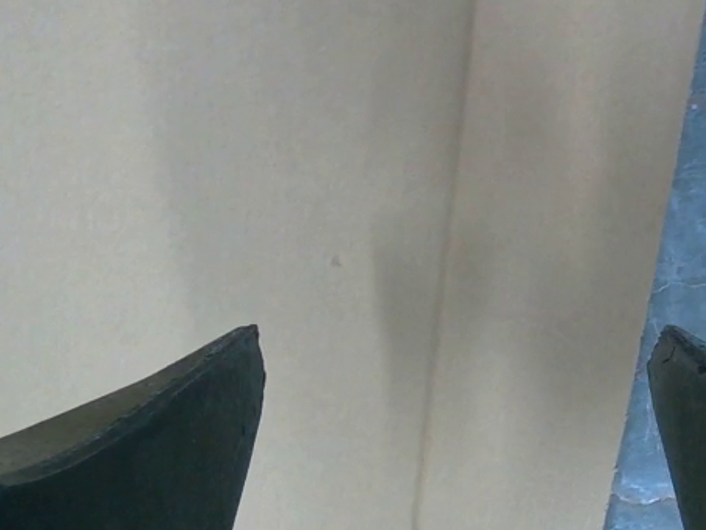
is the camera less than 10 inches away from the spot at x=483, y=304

yes

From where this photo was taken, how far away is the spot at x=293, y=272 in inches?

about 8.9 inches

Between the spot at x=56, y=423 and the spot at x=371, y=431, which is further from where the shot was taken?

the spot at x=371, y=431

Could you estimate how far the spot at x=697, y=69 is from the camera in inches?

about 7.7 inches

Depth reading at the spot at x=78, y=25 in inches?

about 9.0 inches

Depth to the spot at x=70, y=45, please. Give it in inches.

about 9.0 inches

